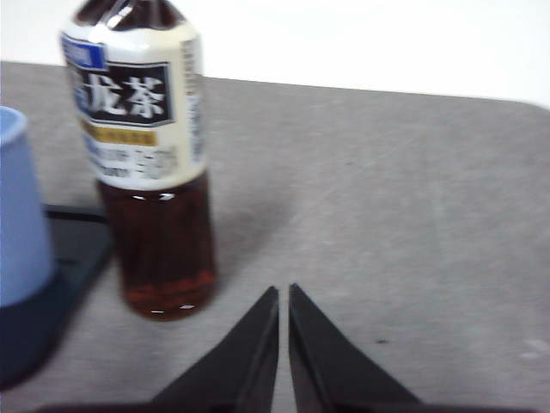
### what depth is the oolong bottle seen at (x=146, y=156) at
172 mm

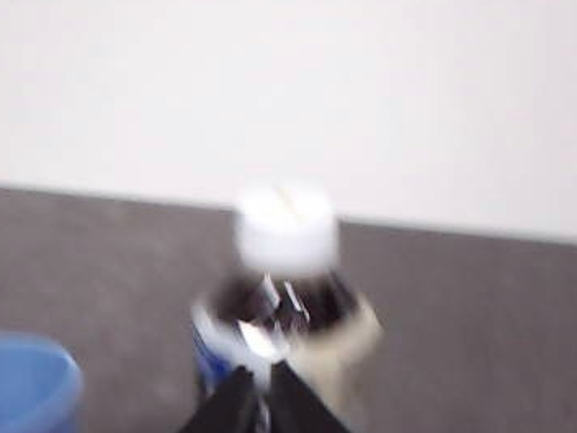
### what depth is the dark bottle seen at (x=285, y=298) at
226 mm

